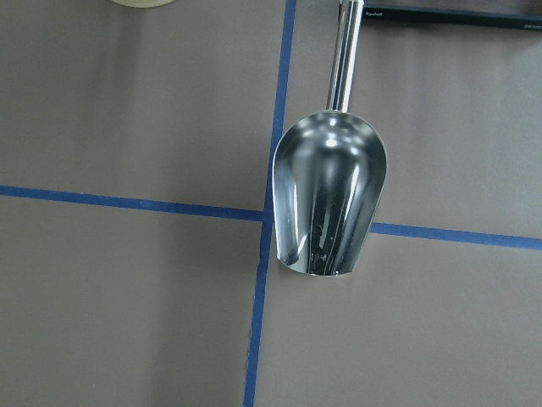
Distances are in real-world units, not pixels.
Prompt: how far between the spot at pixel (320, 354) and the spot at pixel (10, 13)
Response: Estimated: 0.473 meters.

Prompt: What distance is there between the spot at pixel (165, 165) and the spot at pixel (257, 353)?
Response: approx 0.201 meters

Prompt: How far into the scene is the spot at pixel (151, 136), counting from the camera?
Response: Maybe 0.391 meters.

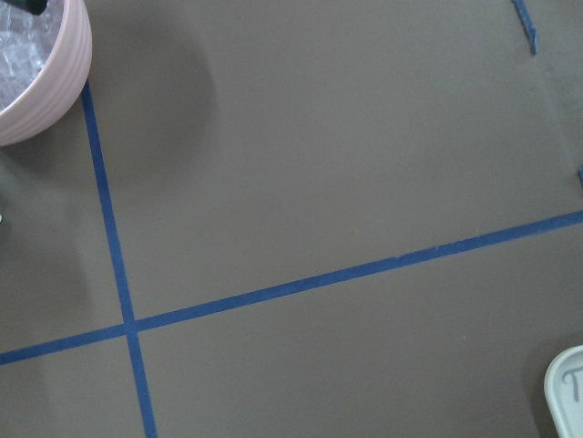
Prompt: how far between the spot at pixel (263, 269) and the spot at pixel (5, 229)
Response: Estimated: 0.232 meters.

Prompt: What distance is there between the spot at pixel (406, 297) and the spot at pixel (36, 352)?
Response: approx 0.315 meters

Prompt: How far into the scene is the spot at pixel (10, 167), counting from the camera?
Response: Maybe 0.377 meters.

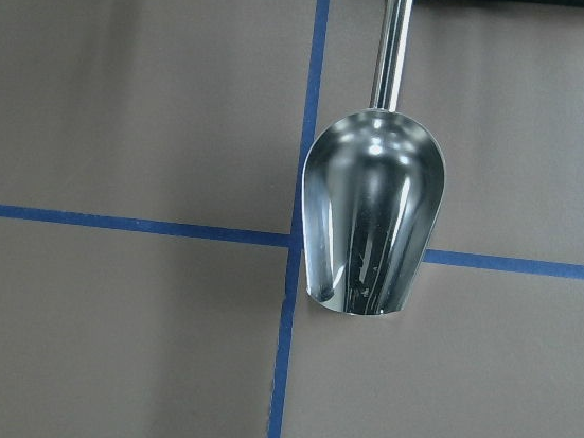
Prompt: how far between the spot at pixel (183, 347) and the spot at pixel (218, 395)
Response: Estimated: 0.045 meters.

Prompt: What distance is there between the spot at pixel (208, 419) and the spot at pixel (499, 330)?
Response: approx 0.228 meters

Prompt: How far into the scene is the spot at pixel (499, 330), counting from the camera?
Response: Maybe 0.359 meters.

